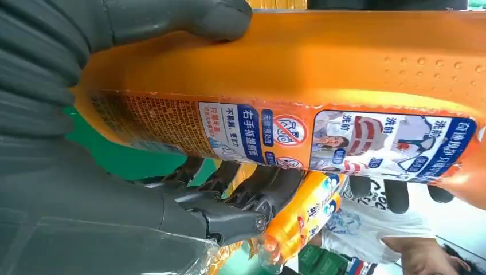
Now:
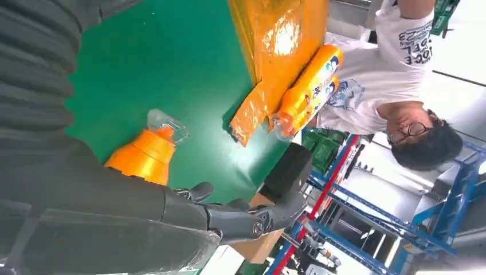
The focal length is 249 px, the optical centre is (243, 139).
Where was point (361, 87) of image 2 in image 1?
[367, 212]
